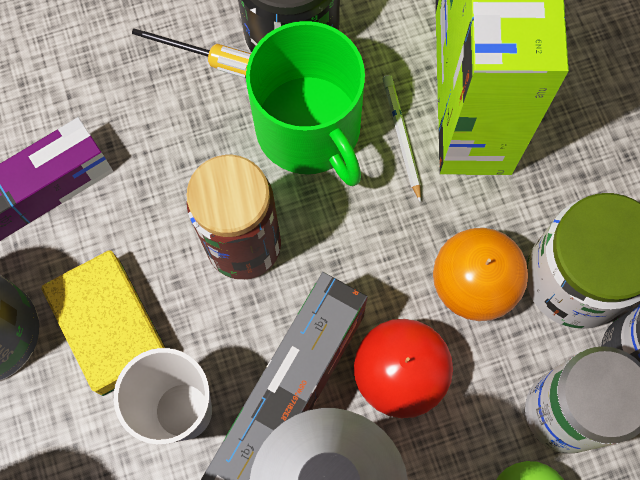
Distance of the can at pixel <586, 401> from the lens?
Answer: 0.653 meters
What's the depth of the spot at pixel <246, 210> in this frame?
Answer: 0.674 meters
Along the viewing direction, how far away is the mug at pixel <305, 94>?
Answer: 0.843 meters
